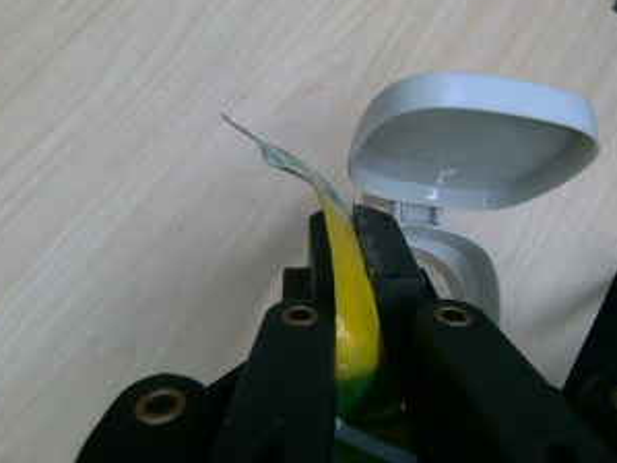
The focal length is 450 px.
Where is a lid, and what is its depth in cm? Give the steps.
Location: (471, 139)
Edges: (355, 134), (598, 150)
Size in the image = sqrt((598 - 355)^2 + (150 - 134)^2) = 244 px
Actual size ≈ 7.4 cm
Depth = focal length * actual size / size in the image = 450 * 7.4 / 244 = 13.6 cm
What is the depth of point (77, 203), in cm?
28.1
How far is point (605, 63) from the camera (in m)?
0.344
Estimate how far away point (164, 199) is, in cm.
28.7
